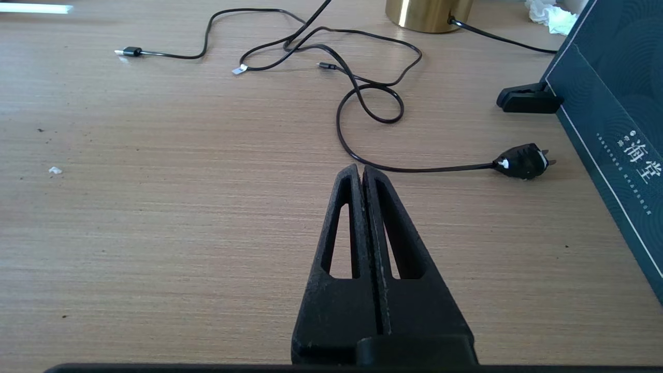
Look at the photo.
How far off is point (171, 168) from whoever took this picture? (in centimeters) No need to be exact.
roughly 31 centimeters

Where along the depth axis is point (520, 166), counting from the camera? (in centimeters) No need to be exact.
roughly 30 centimeters

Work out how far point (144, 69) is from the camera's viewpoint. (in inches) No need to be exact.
roughly 16 inches

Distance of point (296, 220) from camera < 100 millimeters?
no

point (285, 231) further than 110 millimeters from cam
yes

